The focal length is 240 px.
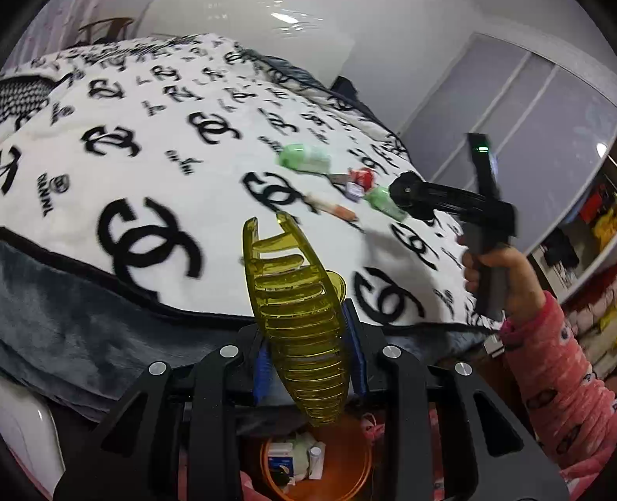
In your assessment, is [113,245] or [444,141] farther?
[444,141]

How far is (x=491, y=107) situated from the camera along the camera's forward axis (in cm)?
142.2

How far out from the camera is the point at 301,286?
0.083 meters

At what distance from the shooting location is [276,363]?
0.096 meters

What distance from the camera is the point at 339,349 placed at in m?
0.093

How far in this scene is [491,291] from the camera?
21.1 centimetres

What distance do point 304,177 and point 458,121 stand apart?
2.328 m

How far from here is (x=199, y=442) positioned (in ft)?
0.135

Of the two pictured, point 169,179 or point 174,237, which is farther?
point 169,179

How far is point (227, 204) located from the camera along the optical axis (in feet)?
0.832

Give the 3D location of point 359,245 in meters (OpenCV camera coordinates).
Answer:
(0.070, -0.008, 0.328)

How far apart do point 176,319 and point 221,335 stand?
0.117ft

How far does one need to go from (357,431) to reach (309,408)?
438mm

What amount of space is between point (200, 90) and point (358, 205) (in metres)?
0.488

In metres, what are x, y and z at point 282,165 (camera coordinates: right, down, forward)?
(-0.043, -0.139, 0.375)

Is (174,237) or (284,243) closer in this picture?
(284,243)

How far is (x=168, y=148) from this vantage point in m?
0.271
